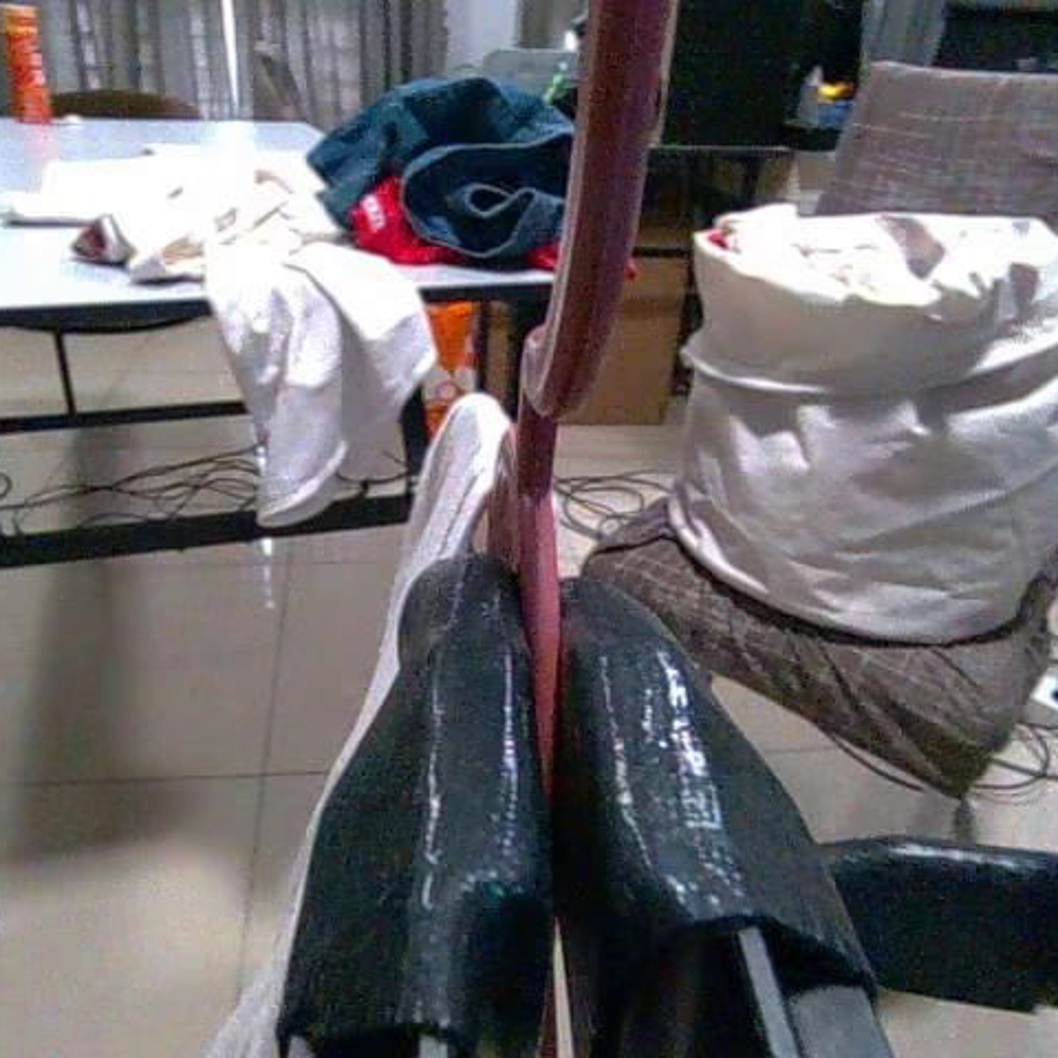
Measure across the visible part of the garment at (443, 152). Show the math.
Real size ≈ 14.9 cm
Endpoints: (423, 237), (462, 79)
Size in the image = √((462 - 423)² + (237 - 79)²) = 163 px
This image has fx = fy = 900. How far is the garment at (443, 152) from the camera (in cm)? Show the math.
Distance from the camera = focal length × real size / size in the image = 900 × 14.9 / 163 = 82.3 cm
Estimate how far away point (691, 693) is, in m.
0.070
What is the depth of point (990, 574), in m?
0.776
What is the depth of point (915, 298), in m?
0.691
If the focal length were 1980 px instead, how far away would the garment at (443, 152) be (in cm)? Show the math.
Distance from the camera = focal length × real size / size in the image = 1980 × 14.9 / 163 = 181.0 cm
